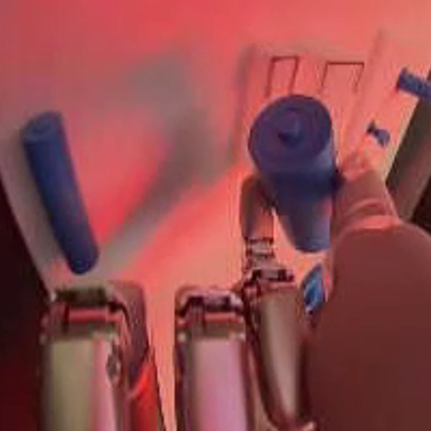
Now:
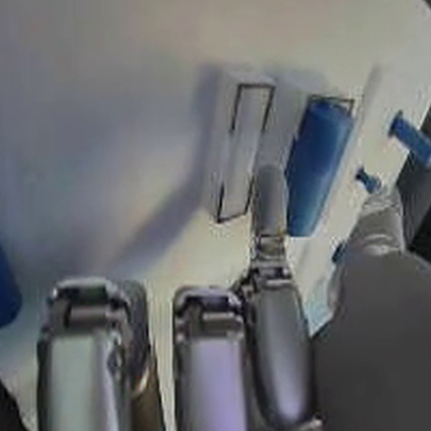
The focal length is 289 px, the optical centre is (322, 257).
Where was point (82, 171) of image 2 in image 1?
[148, 138]
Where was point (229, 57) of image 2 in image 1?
[260, 36]
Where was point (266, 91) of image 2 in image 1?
[290, 61]
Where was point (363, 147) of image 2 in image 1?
[373, 103]
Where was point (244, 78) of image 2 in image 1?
[274, 53]
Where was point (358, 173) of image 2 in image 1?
[370, 127]
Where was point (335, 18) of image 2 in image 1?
out of view
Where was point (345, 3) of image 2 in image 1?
out of view
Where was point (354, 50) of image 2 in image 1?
[361, 19]
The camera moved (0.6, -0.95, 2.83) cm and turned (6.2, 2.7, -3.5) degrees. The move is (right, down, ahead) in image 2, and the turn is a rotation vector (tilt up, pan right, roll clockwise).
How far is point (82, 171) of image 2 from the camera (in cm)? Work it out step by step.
In image 1: (148, 138)
Lens distortion: too large to triangulate
Estimated depth ~ 7.7 cm
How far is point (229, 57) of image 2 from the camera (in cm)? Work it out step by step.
In image 1: (260, 36)
Lens distortion: too large to triangulate
Estimated depth ~ 10.1 cm
